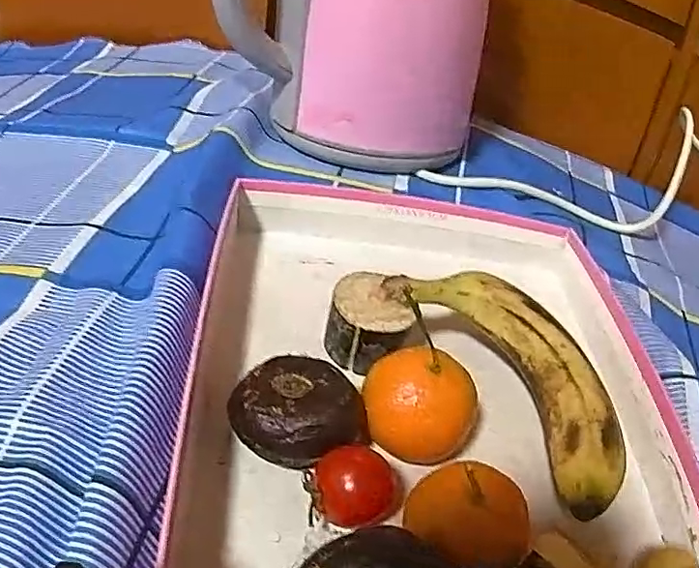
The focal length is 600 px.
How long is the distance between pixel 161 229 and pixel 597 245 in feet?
0.883

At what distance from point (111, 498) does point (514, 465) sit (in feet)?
0.473

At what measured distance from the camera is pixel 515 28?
494mm

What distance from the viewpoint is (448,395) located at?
0.191 meters

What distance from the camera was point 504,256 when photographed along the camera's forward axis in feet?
1.040

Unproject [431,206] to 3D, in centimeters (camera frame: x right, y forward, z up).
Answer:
(4.3, 30.9, 4.1)

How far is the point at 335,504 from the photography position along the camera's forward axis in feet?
0.546

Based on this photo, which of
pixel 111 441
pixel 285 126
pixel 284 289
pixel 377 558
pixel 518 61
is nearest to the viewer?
pixel 377 558

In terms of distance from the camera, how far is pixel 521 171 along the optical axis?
439 mm

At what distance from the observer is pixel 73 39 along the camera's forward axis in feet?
1.976

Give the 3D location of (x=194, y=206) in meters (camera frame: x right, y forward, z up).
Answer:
(-0.075, 0.286, 0.040)

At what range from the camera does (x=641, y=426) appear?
22.8 centimetres

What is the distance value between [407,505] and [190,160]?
0.833ft

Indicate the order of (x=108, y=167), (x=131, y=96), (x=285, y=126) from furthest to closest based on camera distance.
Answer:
1. (x=131, y=96)
2. (x=285, y=126)
3. (x=108, y=167)

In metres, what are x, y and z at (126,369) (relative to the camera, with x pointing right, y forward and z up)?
(-0.078, 0.197, -0.028)

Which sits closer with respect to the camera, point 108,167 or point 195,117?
point 108,167

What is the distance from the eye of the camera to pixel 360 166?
0.392 metres

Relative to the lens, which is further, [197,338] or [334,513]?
[197,338]

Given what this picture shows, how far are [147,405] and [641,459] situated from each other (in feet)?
0.644

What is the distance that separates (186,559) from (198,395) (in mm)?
55

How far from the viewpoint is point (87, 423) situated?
0.617 ft

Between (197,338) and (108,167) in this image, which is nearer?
(197,338)

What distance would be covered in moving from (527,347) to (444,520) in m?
0.102
